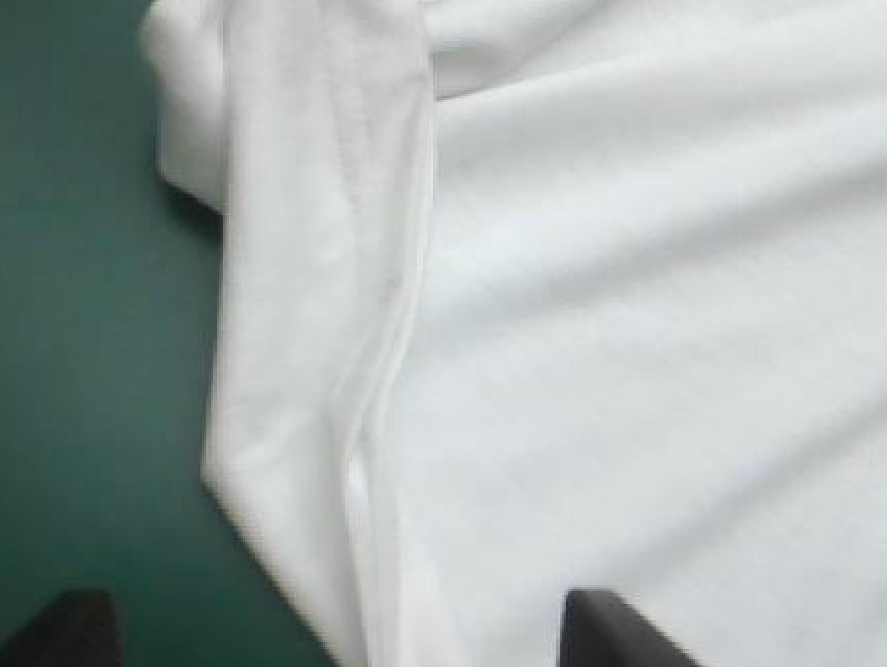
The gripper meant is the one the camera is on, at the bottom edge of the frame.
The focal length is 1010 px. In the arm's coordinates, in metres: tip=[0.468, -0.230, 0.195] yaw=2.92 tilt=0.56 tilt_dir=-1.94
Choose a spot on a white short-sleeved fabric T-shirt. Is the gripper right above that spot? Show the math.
White short-sleeved fabric T-shirt: pixel (612, 246)
Spot straight below the gripper: (302, 629)
Gap right in the picture ≈ 0.078 m
Gap up in the picture ≈ 0.089 m
Picture right, in the arm's axes = (cos(yaw), sin(yaw)) = (cos(2.92), sin(2.92)) = (-0.976, 0.220)
Picture up, in the arm's axes = (-sin(yaw), cos(yaw)) = (-0.220, -0.976)
Move = gap right · picture right + gap up · picture up = 0.078 · (-0.976, 0.220) + 0.089 · (-0.220, -0.976) = (-0.096, -0.070) m
New position = tip + move = (0.468, -0.230) + (-0.096, -0.070) = (0.372, -0.300) m
Distance to move = √((-0.096)² + (-0.070)²) = 0.119 m
Lined up (within 0.02 m)? 0.119 ≥ 0.02, so no
